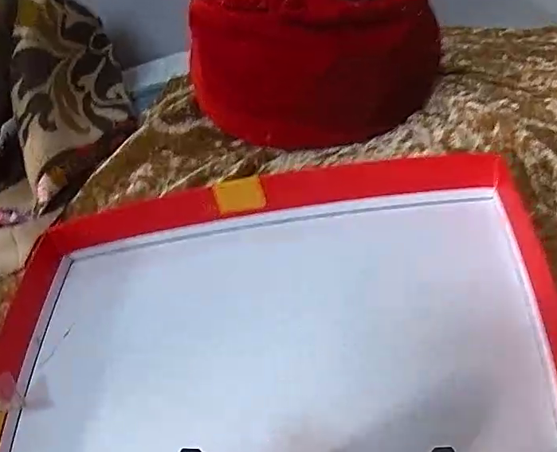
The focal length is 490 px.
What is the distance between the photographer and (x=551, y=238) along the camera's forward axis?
0.215 metres

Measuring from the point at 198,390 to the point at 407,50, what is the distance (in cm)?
22.3

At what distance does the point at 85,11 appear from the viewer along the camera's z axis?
14.74 inches

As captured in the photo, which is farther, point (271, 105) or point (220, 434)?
point (271, 105)

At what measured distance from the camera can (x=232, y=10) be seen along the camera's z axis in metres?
0.283

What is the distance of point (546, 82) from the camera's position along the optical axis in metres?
0.289

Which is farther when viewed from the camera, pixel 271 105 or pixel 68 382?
pixel 271 105

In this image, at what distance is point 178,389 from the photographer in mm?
206

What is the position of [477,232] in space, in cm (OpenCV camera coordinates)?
(9.8, 0.1, 22.9)

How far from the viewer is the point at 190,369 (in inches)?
8.37

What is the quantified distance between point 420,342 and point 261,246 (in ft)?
0.328

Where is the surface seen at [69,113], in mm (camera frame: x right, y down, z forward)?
(-157, -91, 344)

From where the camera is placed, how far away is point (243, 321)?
0.737 feet

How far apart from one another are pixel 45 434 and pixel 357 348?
6.14 inches

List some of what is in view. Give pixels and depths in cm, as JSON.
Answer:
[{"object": "red-rimmed white tray", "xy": [532, 256], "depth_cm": 19.0}, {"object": "red velvet pouch", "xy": [315, 49], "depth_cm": 26.5}]

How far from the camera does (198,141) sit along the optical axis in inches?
13.24

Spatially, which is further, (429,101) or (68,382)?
(429,101)

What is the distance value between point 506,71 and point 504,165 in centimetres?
12.9
